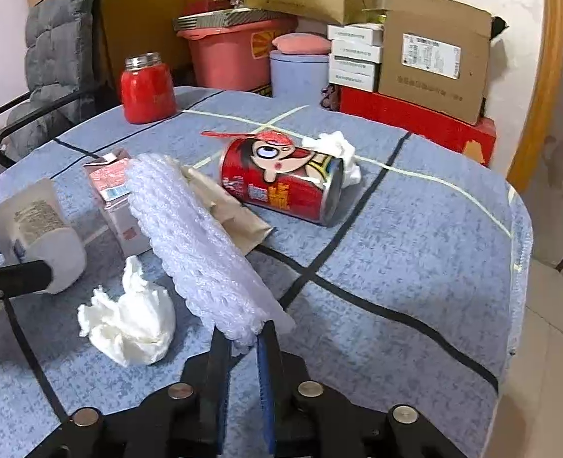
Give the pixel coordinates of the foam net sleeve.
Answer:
(194, 244)

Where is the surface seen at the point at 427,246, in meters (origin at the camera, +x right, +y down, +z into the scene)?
(0.110, 0.011, 0.211)

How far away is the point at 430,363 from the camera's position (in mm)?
144

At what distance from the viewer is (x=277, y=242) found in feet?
0.702

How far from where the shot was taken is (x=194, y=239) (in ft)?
0.423

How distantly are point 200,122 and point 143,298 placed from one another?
31.0cm

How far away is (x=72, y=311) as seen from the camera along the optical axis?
0.523ft

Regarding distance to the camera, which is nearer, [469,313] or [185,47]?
[469,313]

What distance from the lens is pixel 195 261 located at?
123 mm

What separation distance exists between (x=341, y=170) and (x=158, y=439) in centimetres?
20.4

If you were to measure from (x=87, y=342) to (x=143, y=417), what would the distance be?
0.120m

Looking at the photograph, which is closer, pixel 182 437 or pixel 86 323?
pixel 182 437

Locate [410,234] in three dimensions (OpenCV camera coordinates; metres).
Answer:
(0.099, 0.003, 0.221)

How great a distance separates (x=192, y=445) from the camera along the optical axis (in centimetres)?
5.8

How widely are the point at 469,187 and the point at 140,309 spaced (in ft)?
1.043

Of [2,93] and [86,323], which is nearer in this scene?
[86,323]

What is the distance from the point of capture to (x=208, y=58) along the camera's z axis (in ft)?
2.426

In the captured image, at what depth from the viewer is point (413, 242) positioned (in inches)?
8.47
